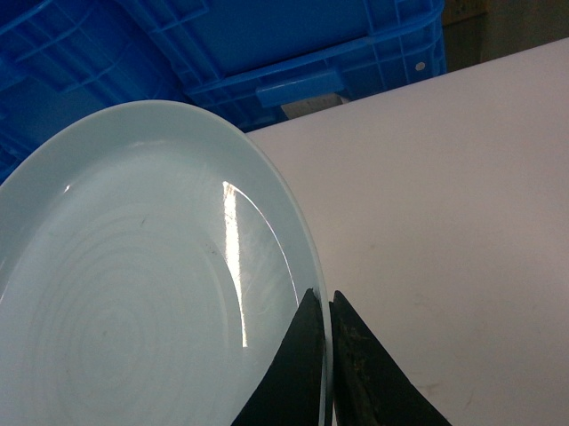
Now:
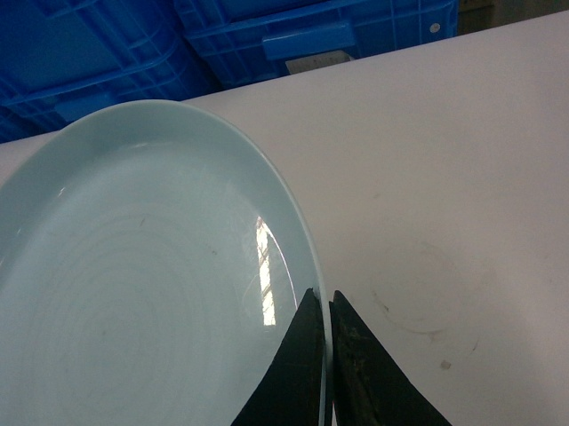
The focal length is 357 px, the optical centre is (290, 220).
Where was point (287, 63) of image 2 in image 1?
[283, 106]
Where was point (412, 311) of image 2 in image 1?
[408, 363]
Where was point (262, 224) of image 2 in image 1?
moved
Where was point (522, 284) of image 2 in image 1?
[511, 335]
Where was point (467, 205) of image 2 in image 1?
[456, 254]
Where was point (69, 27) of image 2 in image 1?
[79, 98]
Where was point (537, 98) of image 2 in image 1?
[521, 140]
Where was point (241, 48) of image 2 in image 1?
[237, 98]
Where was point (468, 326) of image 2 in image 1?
[461, 378]
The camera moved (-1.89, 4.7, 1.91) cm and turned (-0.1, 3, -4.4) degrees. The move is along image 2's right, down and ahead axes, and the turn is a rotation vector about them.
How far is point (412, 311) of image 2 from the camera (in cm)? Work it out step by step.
Same point in image 1: (408, 363)
Lens distortion: small
Without the rotation = (408, 363) rotated by (0.1, -3, 4.4) degrees = (377, 368)
Parallax in y = 368 - 311 = 57 px
Pixels from centre = 368 - 220 = 148 px
Depth = (focal length · move down - pixels from centre · move ahead) / parallax = (357 · 4.7 - 148 · 1.91) / 57 = (1677.9 - 282.68) / 57 = 1395.22 / 57 = 24.5 cm
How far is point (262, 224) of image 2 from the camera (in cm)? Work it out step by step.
Same point in image 1: it moved, so can't triangulate
Depth ≈ 11.7 cm
